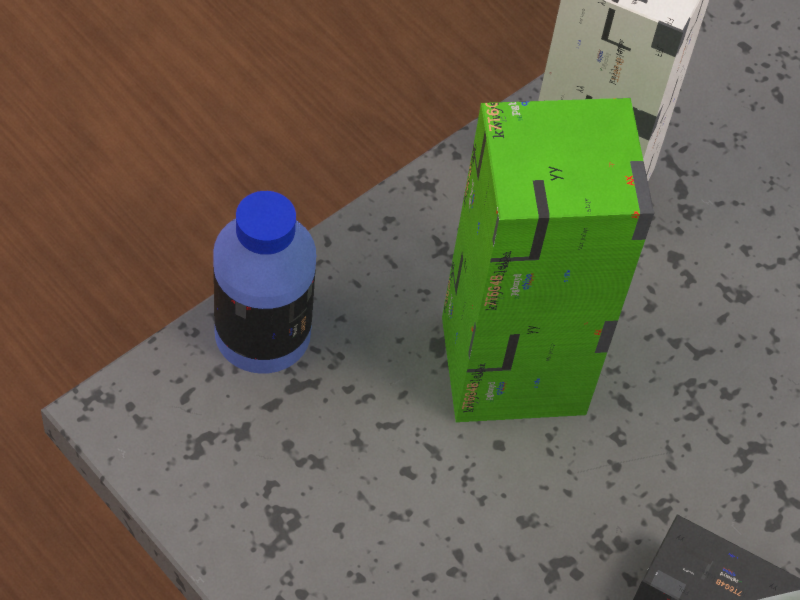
Query: How far does the camera sit from the bottle near [264, 285]? A rough figure will do.
Result: 38 in.
Query: From where the camera stands, is the spot at pixel [290, 123] or the spot at pixel [252, 367] closer?
Result: The spot at pixel [252, 367].
Query: What's the depth of the box near [543, 255] in this frame? A rough figure will do.
Result: 35 in.
Query: What's the depth of the spot at pixel [759, 307] in this frame? A rough figure will do.
Result: 43 in.
